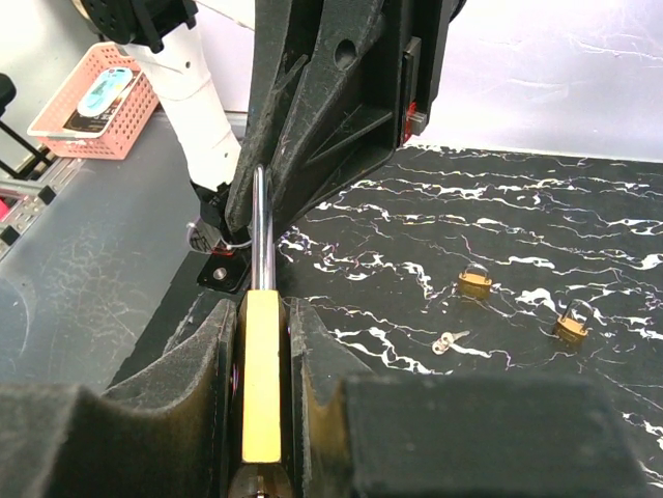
1. camera to the shackle at pixel column 260, row 228 longer than camera to the small silver key at pixel column 450, row 339?
a: Yes
b: No
b
2. camera to the point at column 143, row 204 longer than camera to the point at column 531, row 33?
a: No
b: Yes
b
3. camera to the point at column 21, row 122 longer than camera to the point at column 370, row 209?
a: Yes
b: No
a
4. camera to the point at column 620, row 166 longer than camera to the point at column 217, row 317?
a: Yes
b: No
a
5. What's the spatial distance between the small silver key at pixel column 450, row 339 and the shackle at pixel column 260, row 228?
a: 201 millimetres
b: 437 millimetres
b
6. For this image, determine the depth of the point at column 575, row 49.
a: 990 millimetres
b: 623 millimetres
b
